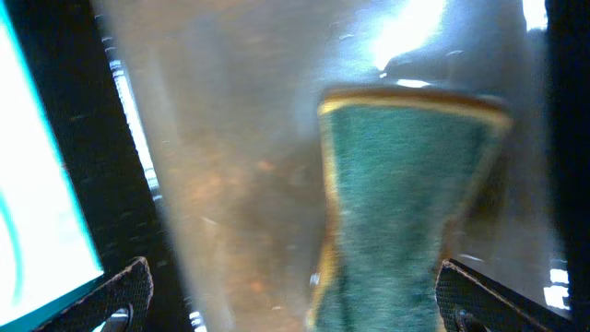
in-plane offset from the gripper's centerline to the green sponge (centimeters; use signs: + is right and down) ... (3, -2)
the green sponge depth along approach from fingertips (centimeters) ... 2
